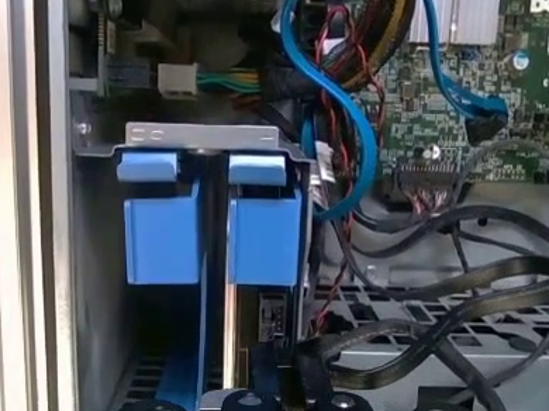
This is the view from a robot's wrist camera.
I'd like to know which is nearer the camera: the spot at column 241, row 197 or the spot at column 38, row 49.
The spot at column 38, row 49
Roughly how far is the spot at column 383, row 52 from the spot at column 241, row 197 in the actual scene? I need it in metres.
~0.106 metres
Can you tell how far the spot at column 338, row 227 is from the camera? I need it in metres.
~0.301 metres
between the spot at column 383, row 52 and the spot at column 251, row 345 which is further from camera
The spot at column 383, row 52
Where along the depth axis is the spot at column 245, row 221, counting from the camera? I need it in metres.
~0.163 metres
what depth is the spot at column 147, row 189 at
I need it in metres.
~0.162 metres
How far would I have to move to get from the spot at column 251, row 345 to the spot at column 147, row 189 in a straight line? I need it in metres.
~0.059 metres
